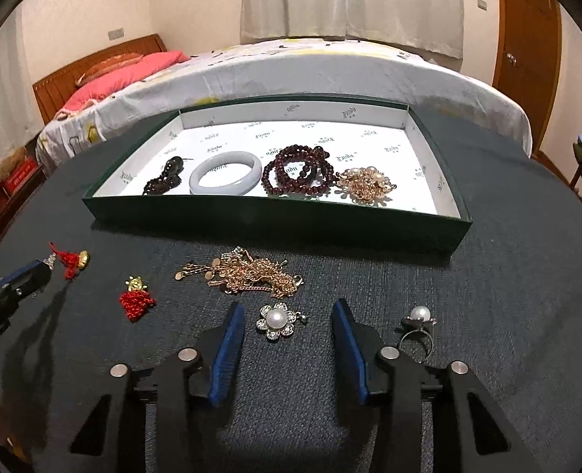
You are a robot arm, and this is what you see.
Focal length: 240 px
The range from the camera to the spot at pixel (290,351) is 11.4 centimeters.
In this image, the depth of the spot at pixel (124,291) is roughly 14.4 centimeters.
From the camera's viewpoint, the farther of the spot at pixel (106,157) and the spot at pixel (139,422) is the spot at pixel (106,157).
